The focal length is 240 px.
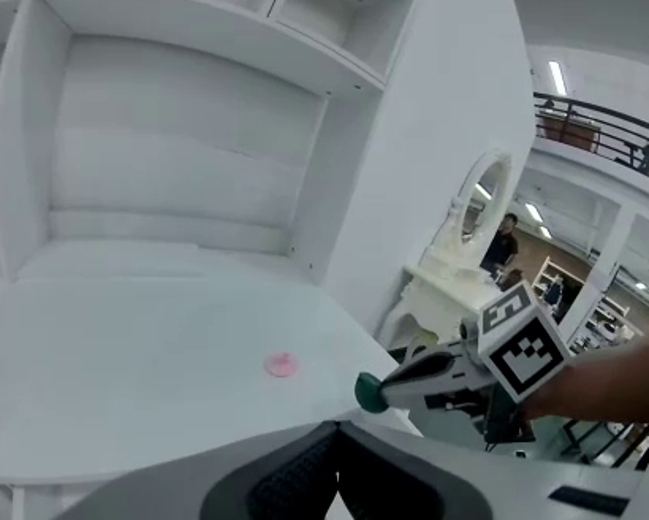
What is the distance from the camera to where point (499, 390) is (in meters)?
0.168

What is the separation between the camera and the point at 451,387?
0.633 ft

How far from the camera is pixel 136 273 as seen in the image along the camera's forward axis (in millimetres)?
430

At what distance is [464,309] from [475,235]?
86.7 cm

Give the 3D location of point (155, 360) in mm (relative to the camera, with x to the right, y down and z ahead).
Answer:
(-226, 125, 263)

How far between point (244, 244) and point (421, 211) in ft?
2.795

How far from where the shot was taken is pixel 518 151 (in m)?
1.418

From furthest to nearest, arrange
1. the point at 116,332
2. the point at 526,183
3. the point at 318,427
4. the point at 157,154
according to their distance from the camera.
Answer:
the point at 526,183
the point at 157,154
the point at 116,332
the point at 318,427

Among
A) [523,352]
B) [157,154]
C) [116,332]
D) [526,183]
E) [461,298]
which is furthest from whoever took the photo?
[526,183]

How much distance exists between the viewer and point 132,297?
36.1 cm

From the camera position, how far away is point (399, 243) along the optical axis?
45.26 inches

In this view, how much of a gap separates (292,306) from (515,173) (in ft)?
6.316

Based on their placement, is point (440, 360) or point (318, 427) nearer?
point (318, 427)

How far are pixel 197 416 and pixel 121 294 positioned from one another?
291 millimetres

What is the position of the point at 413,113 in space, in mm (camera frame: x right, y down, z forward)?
(339, -585, 863)

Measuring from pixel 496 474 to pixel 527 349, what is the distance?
0.521ft

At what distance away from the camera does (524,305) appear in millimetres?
164

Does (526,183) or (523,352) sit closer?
(523,352)

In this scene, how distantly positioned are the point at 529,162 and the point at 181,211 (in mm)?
4624

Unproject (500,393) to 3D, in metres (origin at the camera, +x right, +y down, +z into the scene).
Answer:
(0.165, 0.118, 0.167)

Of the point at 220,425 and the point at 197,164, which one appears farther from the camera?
the point at 197,164

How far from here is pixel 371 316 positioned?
4.217 ft

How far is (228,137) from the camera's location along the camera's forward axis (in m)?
0.605
